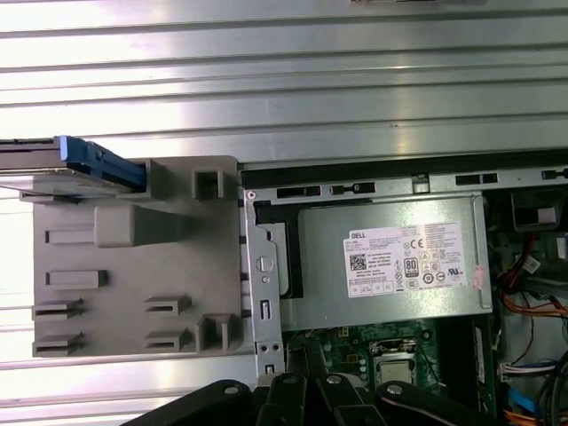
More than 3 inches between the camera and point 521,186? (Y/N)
Y.
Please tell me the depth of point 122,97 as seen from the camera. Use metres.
0.382 metres.
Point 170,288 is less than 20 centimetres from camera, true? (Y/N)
N.
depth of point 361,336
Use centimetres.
36.0 centimetres.
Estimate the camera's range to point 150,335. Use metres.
0.352 metres.
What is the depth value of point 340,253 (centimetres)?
22.3 centimetres.
